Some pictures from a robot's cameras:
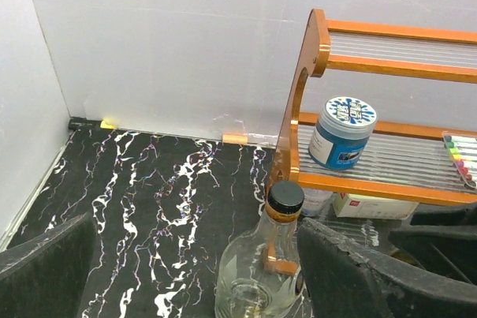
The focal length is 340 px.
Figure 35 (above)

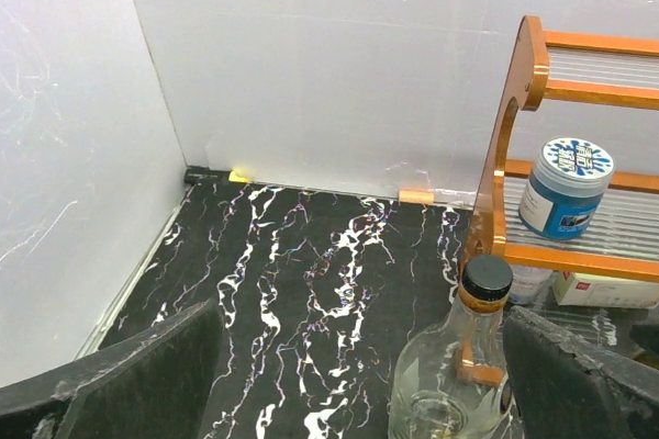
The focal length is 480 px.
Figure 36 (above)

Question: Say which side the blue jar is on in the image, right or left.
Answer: Right

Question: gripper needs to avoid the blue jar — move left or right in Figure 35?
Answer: Left

